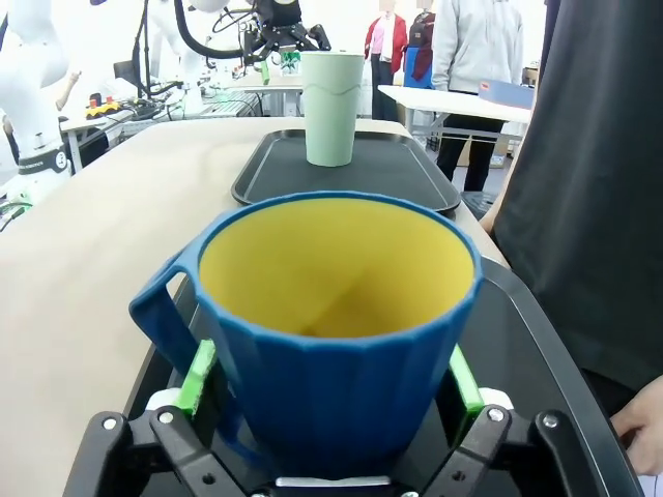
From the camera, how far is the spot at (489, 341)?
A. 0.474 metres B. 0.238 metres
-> B
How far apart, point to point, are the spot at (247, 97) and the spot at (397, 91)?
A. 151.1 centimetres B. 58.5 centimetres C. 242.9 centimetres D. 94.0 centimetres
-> D
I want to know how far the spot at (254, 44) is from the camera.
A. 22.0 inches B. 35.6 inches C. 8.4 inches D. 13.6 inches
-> A
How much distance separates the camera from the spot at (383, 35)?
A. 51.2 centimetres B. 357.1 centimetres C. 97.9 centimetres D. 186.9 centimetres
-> B
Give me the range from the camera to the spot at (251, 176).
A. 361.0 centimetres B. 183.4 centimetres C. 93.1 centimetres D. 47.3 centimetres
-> D
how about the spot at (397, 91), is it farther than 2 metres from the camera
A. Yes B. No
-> B
